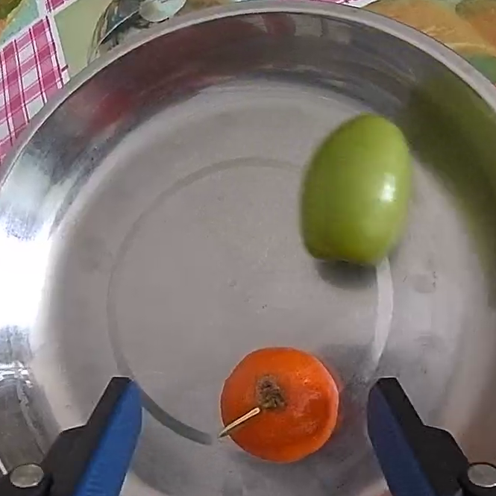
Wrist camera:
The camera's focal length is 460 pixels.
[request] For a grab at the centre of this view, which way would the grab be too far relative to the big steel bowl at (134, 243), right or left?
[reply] right
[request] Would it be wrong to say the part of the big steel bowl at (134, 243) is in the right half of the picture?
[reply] yes
